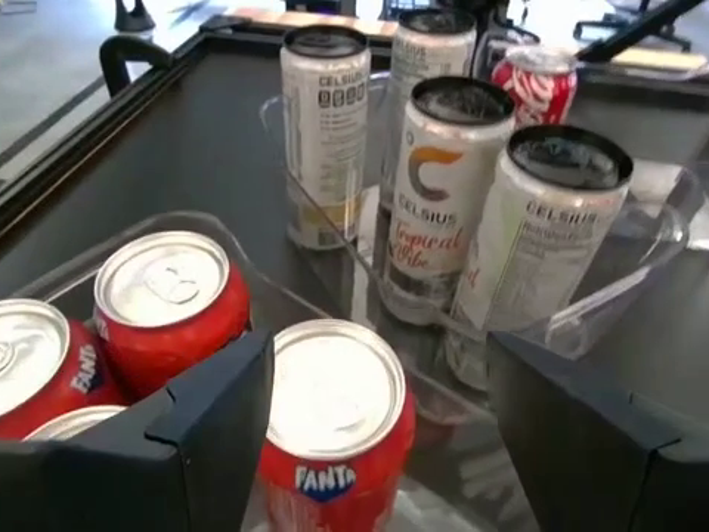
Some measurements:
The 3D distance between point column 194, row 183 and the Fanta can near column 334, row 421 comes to 0.365 meters.
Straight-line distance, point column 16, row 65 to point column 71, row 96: 0.613 meters.
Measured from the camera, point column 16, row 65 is 2.768 meters away.
